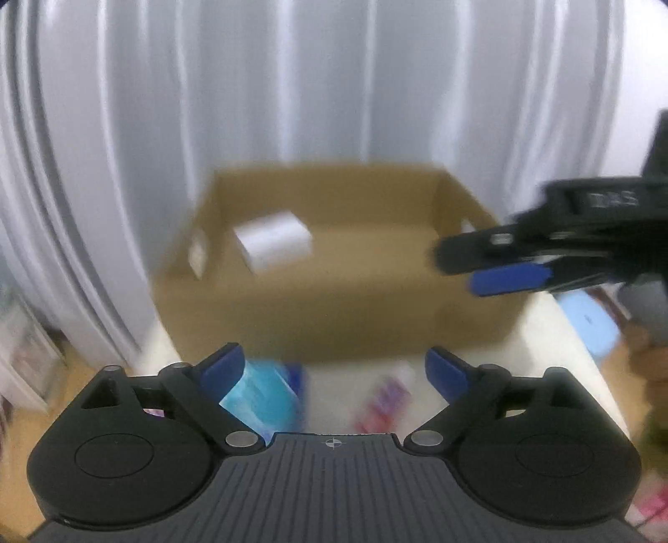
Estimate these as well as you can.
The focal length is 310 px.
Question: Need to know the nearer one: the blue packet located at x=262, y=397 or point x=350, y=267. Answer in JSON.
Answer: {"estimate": "blue packet located at x=262, y=397"}

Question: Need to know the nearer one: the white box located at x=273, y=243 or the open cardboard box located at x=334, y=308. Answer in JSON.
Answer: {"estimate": "open cardboard box"}

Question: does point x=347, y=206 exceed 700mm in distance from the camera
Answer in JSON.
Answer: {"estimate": false}

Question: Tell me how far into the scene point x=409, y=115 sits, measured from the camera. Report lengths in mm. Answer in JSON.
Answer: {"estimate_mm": 528}

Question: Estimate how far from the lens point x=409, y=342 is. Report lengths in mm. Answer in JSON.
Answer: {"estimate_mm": 298}

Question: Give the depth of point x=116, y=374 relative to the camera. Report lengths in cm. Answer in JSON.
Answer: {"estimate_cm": 7.7}

